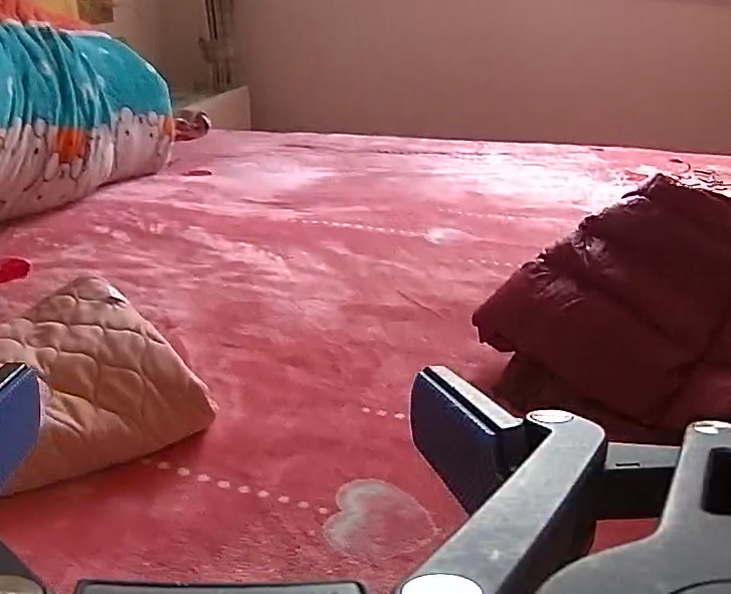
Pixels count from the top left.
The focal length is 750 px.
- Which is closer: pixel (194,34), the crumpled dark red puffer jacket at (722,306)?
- The closer one is the crumpled dark red puffer jacket at (722,306).
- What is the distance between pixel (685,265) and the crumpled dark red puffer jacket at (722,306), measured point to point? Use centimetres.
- Looks like 5.3 cm.
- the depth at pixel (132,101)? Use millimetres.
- It's 1251 mm away.
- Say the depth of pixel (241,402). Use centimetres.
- Approximately 64.7 cm.
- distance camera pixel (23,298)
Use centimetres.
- The depth is 81.8 cm.
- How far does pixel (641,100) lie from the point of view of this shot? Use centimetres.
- Depth: 236.5 cm.
